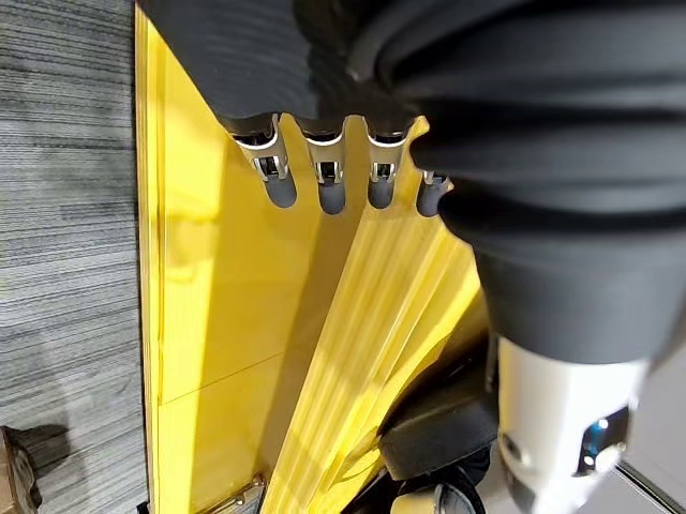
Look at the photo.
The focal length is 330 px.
Estimate how far from the lens the spot at x=451, y=154 is. In m, please. Roughly is fine. Tell me briefly.
Answer:
Somewhere near 0.06 m.
the spot at x=222, y=117 further than 0.05 m from cam
Reply YES or NO.
Answer:
YES
So how far away from us is the spot at x=152, y=361 in this picture, in m? Roughly is fine. Answer in a sentence.
Answer:
It's roughly 0.56 m from the lens.
Estimate the true distance between the spot at x=235, y=275 and the spot at x=152, y=361. In m, please. Roughly is fine. Tell me briefly.
Answer:
Best guess: 0.19 m.
Say how far the spot at x=110, y=266 is from the spot at x=451, y=154. In m, please. Roughly is fine. Tell me briefly.
Answer:
Just about 0.71 m.
What distance separates the spot at x=23, y=33 from the spot at x=222, y=117, in m? Roughly is fine. Tell me briefly.
Answer:
Just about 0.51 m.
Give the depth of the spot at x=235, y=275 relative to the camera. In m, please. Roughly is fine. Answer in a sentence.
Answer:
It's roughly 0.58 m from the lens.
Give me the depth of the spot at x=23, y=33. In m, please. Roughly is fine. Answer in a sentence.
Answer:
The spot at x=23, y=33 sits about 0.38 m away.
